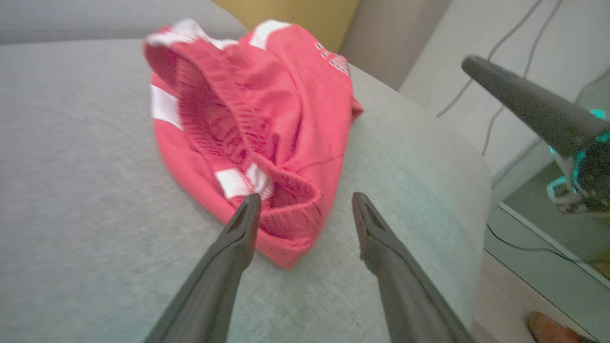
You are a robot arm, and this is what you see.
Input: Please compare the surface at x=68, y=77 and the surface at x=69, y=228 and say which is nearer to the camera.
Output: the surface at x=69, y=228
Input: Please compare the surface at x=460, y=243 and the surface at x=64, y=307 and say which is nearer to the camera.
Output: the surface at x=64, y=307
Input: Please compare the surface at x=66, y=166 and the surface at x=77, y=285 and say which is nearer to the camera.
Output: the surface at x=77, y=285
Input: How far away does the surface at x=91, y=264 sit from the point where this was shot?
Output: 0.100 m
